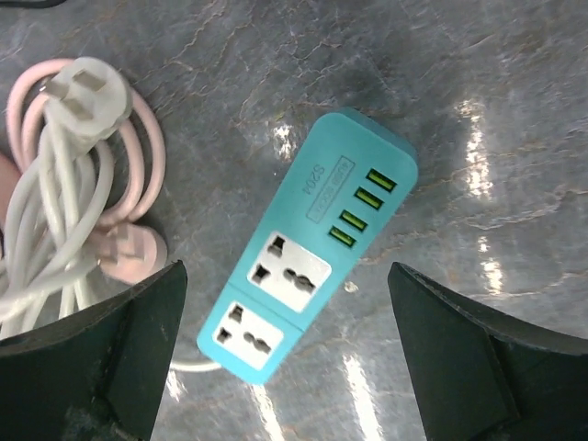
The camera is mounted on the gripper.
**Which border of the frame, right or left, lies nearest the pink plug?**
Left

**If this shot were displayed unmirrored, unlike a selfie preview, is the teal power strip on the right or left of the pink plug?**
Right

